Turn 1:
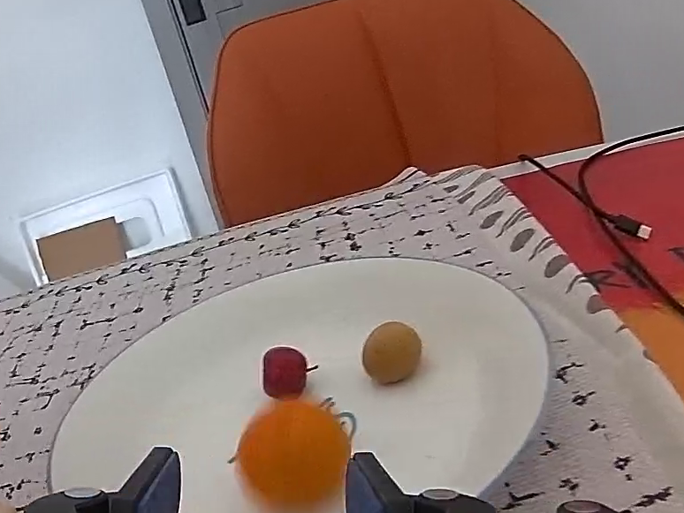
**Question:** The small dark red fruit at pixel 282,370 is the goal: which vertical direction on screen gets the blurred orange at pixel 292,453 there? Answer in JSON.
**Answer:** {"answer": "up"}

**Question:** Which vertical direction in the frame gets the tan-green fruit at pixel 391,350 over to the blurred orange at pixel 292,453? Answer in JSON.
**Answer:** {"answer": "down"}

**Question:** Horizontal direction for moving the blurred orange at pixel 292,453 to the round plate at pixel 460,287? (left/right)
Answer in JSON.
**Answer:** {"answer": "right"}

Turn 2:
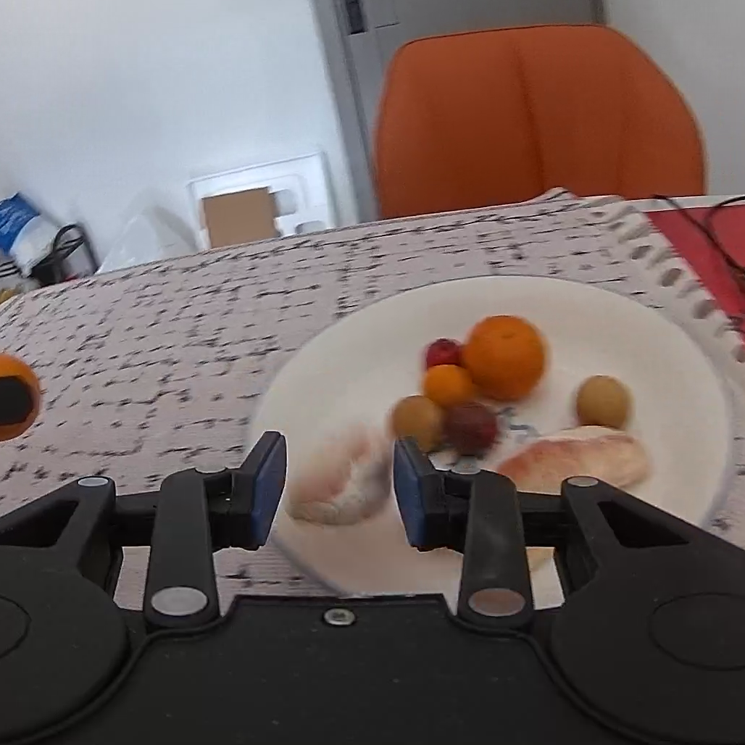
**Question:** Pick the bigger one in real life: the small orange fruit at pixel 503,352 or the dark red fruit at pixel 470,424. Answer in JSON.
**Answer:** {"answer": "small orange fruit"}

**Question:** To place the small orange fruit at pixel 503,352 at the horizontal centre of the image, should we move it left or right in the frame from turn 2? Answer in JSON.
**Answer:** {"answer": "left"}

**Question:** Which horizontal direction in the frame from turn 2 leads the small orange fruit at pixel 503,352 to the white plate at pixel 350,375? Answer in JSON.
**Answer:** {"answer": "left"}

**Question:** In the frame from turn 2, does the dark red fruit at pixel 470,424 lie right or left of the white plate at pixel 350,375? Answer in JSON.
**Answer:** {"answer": "right"}

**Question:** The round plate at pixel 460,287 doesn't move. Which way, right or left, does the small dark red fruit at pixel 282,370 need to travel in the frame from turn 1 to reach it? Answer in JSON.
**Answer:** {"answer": "right"}

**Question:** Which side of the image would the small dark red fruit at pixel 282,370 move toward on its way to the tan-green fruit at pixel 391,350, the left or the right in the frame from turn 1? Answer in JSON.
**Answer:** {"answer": "right"}

